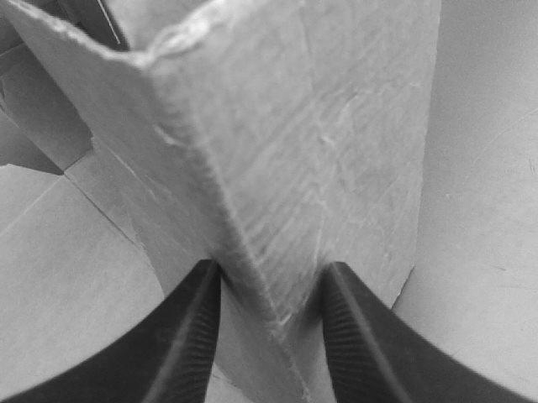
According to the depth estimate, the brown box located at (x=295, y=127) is 88 mm from the camera.
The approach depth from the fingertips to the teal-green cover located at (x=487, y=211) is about 101 mm.
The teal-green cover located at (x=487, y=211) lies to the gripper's right.
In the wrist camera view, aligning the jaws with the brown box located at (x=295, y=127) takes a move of 5 mm right and 53 mm up.
